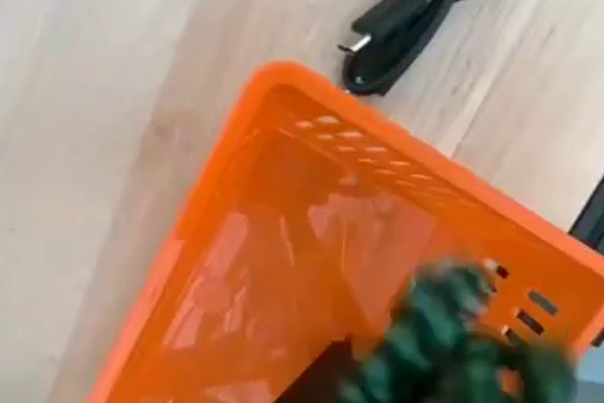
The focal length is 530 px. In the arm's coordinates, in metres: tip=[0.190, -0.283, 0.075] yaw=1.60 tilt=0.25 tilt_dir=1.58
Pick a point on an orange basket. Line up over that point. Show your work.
Orange basket: pixel (328, 204)
Going straight down, the gripper lands at: (307, 254)
Error right in the picture ≈ 0.008 m
Error up in the picture ≈ 0.018 m
Picture right, in the arm's axes = (cos(yaw), sin(yaw)) = (cos(1.60), sin(1.60)) = (-0.029, 1.000)
Picture up, in the arm's axes = (-sin(yaw), cos(yaw)) = (-1.000, -0.029)
Move = error right × picture right + error up × picture up = 0.008 × (-0.029, 1.000) + 0.018 × (-1.000, -0.029) = (-0.018, 0.007) m
New position = tip + move = (0.190, -0.283) + (-0.018, 0.007) = (0.172, -0.276) m
Length of the move = √((-0.018)² + 0.007²) = 0.019 m
Lined up already (within 0.02 m)? 0.019 < 0.02, so yes
